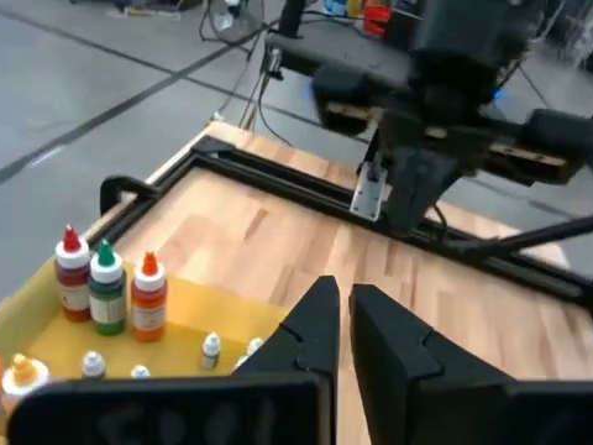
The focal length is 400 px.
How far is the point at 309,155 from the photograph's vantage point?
0.824 meters

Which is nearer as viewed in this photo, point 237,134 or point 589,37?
point 237,134

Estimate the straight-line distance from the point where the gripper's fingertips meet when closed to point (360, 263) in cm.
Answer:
51.5

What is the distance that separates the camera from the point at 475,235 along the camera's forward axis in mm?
715

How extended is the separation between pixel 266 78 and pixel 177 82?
2.075m

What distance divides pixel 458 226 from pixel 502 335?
242mm

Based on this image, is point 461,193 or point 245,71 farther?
point 245,71

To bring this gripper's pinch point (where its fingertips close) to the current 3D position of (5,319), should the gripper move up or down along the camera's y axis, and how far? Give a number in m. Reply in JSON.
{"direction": "down", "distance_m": 0.069}

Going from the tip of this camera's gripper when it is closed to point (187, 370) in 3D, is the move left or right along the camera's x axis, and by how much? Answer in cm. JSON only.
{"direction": "left", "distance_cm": 12.9}

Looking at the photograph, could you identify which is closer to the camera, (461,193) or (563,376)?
(563,376)

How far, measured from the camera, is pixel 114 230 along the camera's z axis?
0.530 m

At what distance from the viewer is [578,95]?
4.625 metres

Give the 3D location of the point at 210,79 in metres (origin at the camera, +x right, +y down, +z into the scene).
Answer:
(-0.645, -1.076, 3.047)

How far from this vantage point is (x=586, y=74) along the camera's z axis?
5083 mm

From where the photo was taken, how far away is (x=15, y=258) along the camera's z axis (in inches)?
58.72

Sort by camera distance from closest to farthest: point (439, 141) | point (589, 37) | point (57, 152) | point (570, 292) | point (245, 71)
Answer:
point (439, 141)
point (570, 292)
point (57, 152)
point (245, 71)
point (589, 37)

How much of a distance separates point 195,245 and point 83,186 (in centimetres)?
156.1

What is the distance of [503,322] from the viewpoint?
1.930 feet

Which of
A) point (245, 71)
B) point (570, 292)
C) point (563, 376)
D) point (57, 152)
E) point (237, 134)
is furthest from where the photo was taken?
point (245, 71)

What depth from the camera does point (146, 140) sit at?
7.434 ft

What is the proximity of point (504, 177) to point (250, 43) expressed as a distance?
385.8 cm

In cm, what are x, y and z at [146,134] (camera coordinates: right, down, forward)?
(-85.0, -50.1, 230.5)

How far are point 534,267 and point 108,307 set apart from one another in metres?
0.677

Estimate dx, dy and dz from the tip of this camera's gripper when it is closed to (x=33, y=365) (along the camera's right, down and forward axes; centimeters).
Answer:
(-20.6, 8.4, 18.8)

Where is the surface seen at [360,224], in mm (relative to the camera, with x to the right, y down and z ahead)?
(110, 3, 685)

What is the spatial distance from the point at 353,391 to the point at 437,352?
42.0 centimetres

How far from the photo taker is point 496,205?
2.563 m
